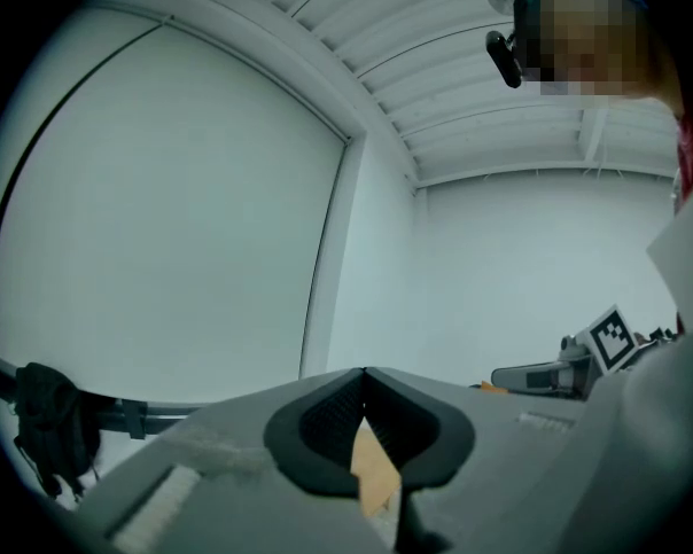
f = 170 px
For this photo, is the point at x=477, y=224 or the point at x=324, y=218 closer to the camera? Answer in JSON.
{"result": "point at x=324, y=218"}
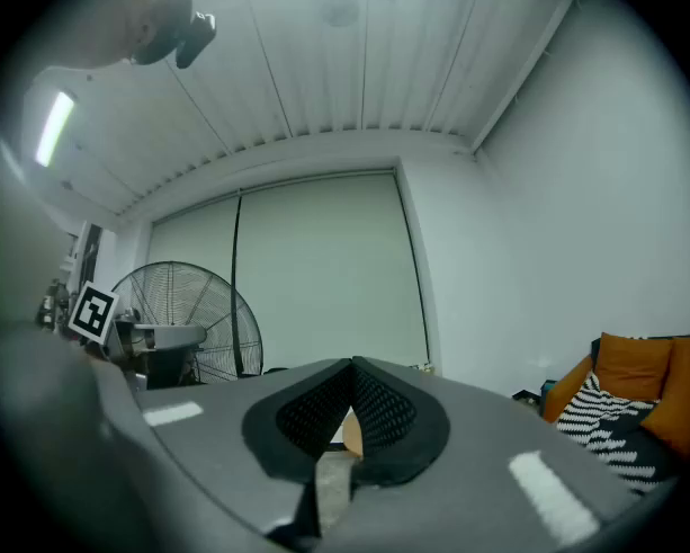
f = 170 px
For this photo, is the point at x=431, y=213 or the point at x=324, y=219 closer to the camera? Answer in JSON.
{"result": "point at x=431, y=213"}
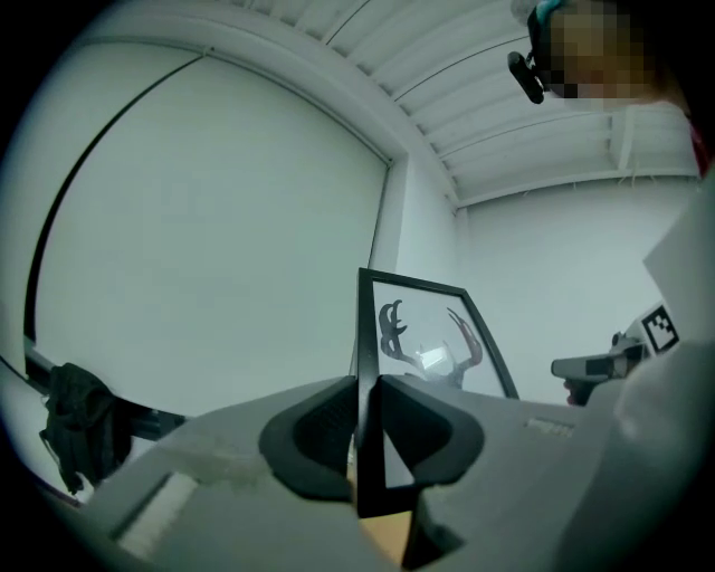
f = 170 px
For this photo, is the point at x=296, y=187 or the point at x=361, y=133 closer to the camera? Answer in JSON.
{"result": "point at x=296, y=187"}
